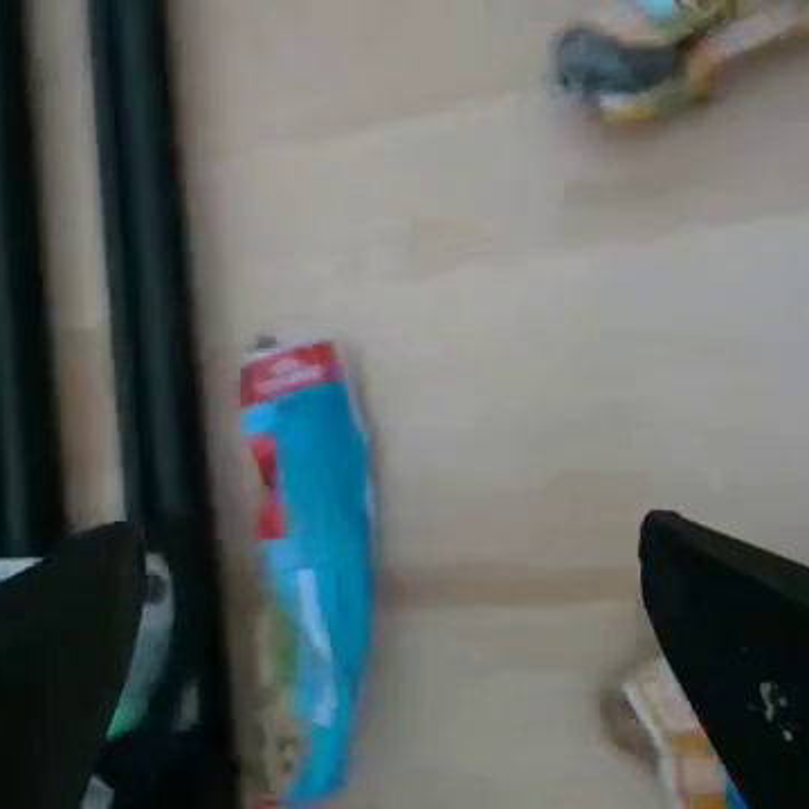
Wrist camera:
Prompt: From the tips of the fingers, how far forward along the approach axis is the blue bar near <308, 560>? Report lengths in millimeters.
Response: 88 millimeters

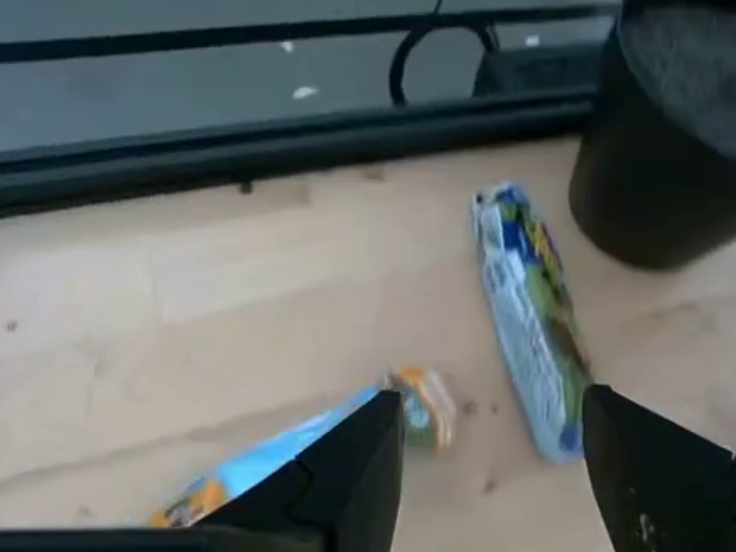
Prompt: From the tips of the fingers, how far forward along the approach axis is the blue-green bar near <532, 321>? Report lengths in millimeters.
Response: 124 millimeters

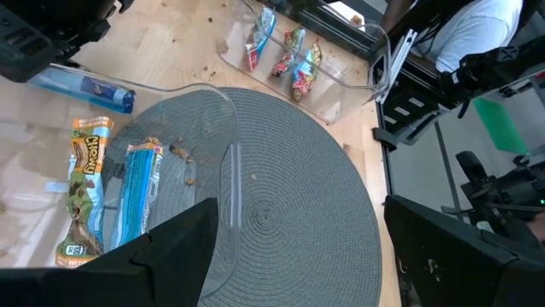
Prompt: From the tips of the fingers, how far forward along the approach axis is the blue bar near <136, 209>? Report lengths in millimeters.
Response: 120 millimeters

